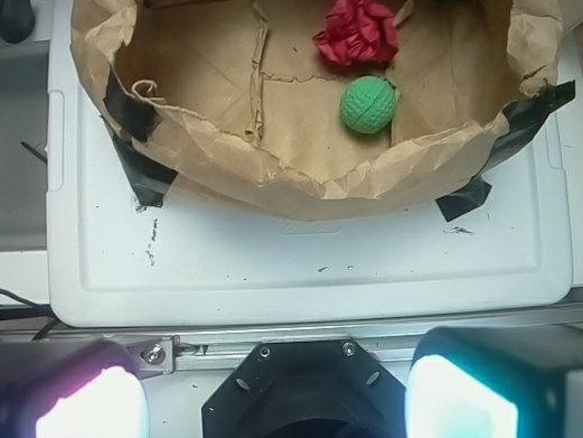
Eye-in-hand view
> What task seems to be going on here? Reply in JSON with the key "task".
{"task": "picking items from or placing items into a brown paper bag"}
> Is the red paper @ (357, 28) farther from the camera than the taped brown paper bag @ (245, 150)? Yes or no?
yes
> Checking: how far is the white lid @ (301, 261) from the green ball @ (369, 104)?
approx. 12.3 centimetres
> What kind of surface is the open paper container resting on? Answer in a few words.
A white plastic lid or tray
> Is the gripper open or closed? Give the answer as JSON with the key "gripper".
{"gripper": "open"}
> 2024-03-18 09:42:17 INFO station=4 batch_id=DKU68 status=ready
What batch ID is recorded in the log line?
The batch ID in the log line is DKU68.
